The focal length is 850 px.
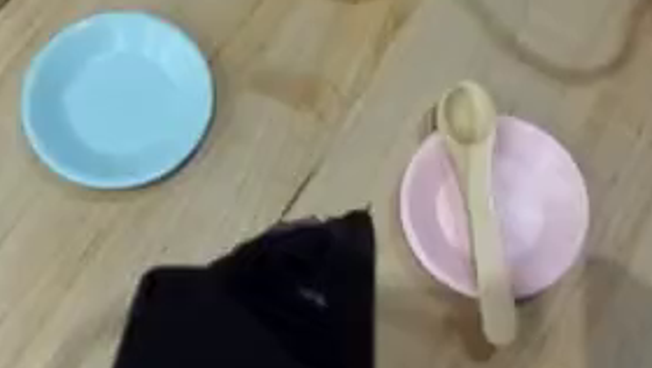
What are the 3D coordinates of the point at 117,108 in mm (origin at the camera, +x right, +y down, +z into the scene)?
(-88, -32, 367)

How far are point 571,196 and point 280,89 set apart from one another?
5.26 inches

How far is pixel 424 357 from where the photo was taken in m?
0.342

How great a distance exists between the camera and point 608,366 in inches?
13.41

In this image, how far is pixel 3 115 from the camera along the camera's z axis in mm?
370

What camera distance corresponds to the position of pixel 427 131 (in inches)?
14.51

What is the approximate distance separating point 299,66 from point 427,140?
0.068 m

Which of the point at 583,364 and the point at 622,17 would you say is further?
the point at 622,17

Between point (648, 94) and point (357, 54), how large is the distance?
0.132 metres

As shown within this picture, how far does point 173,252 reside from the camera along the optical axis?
353 mm

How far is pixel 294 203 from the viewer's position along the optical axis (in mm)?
359

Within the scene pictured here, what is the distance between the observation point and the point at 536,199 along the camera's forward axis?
1.160ft

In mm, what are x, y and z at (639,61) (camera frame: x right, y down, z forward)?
(143, -56, 377)

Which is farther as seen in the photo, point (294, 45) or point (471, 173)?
point (294, 45)

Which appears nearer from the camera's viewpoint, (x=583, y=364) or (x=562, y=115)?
(x=583, y=364)

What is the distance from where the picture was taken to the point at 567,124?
14.54 inches

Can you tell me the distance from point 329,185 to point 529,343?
0.106 metres
